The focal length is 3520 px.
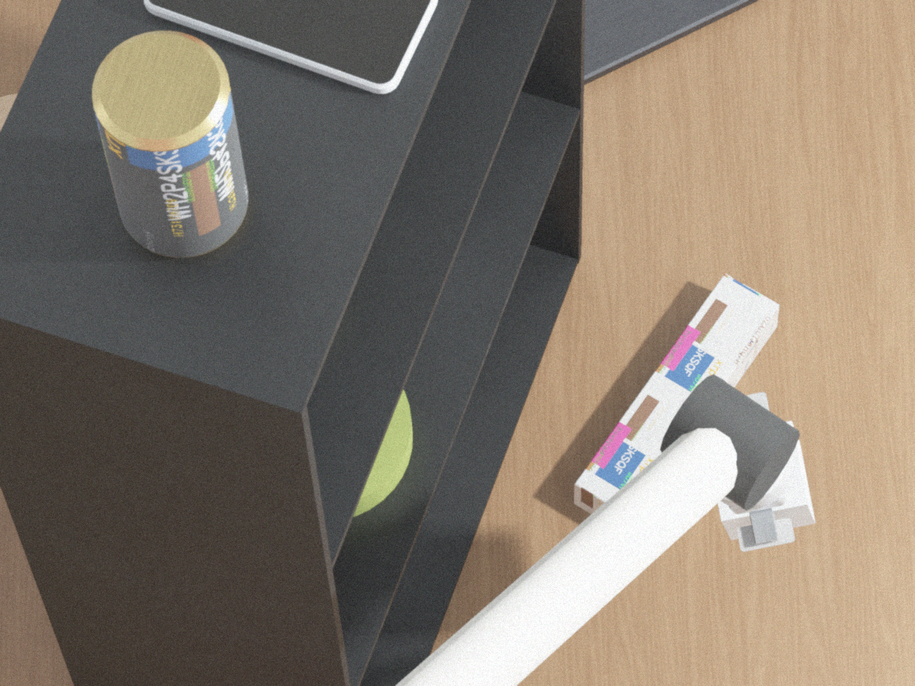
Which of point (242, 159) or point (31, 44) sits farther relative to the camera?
point (31, 44)

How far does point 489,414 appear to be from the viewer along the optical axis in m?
2.469

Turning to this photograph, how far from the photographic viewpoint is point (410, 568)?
2421mm

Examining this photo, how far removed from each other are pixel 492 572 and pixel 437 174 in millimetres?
458

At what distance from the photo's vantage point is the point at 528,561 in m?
2.428

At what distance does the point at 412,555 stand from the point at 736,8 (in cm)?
49.3

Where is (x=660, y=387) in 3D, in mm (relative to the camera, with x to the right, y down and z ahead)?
(141, 31, 2441)

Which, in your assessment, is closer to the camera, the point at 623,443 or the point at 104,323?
the point at 104,323

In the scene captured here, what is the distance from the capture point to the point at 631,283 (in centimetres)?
251.6

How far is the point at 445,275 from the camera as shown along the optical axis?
79.51 inches

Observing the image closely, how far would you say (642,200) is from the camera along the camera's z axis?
254.4 cm

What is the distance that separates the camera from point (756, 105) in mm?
2575

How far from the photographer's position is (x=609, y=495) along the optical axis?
94.78 inches

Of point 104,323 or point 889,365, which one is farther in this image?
point 889,365

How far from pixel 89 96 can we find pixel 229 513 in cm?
24.5

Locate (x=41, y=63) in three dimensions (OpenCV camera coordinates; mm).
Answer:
(-216, -145, 1830)

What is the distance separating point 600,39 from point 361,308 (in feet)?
2.073
